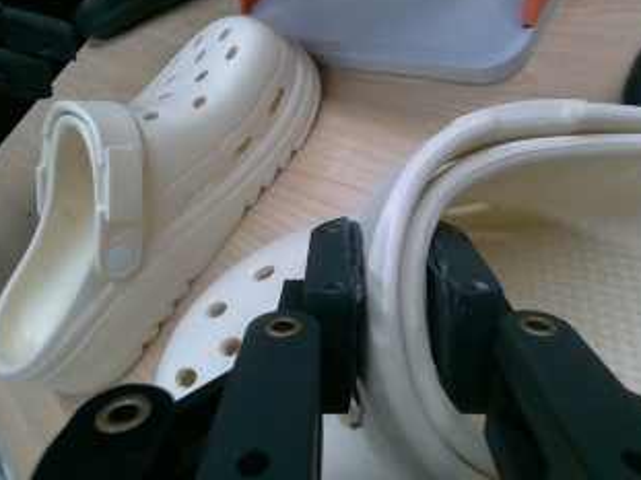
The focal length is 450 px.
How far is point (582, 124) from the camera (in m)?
0.111
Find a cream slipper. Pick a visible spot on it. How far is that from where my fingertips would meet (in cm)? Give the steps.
Where the fingertips would meet: at (382, 258), depth ≈ 11.2 cm
Cream slipper: at (157, 165), depth ≈ 23.3 cm
Ahead = object depth - fingertip depth = 23.3 - 11.2 = 12.1 cm
Right of the fingertips ≈ -10.7 cm
Down from the fingertips ≈ -4.1 cm
Straight-line distance = √(ahead² + right² + down²) = √(12.1² + (-10.7)² + (-4.1)²) = 16.7 cm
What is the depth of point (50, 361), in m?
0.236
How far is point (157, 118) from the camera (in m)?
0.236
